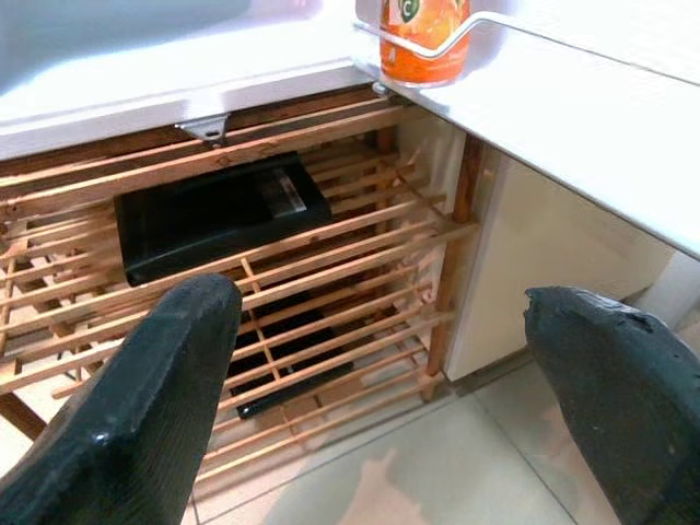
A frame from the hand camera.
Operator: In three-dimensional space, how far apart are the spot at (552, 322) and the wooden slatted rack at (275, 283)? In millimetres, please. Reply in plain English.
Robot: I get 482 millimetres.
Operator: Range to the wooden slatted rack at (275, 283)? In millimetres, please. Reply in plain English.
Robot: Somewhere near 553 millimetres.
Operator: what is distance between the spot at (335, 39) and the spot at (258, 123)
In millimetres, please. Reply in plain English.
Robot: The distance is about 111 millimetres.
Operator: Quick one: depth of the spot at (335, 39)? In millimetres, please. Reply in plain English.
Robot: Roughly 426 millimetres.
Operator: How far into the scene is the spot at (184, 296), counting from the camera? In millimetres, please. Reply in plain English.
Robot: Maybe 82 millimetres.
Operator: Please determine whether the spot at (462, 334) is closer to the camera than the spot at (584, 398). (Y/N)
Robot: N
